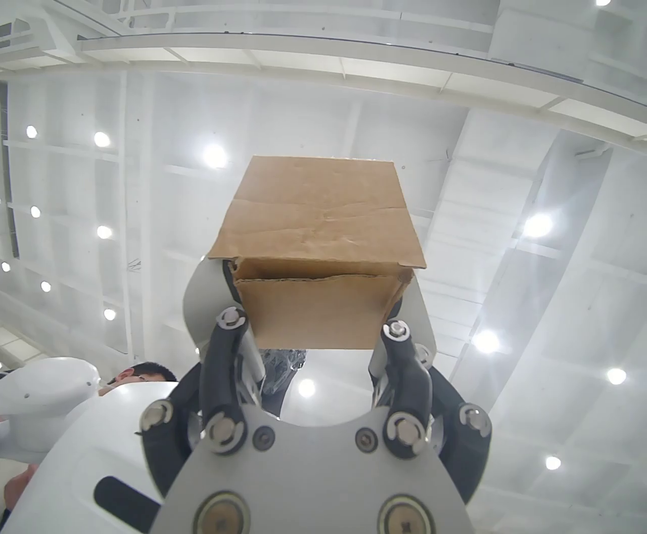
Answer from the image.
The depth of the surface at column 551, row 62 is 391.0 cm.
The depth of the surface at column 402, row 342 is 8.3 cm.
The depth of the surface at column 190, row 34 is 435.5 cm.
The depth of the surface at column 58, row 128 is 490.9 cm.
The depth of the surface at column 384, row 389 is 8.0 cm.
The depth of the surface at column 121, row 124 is 531.1 cm.
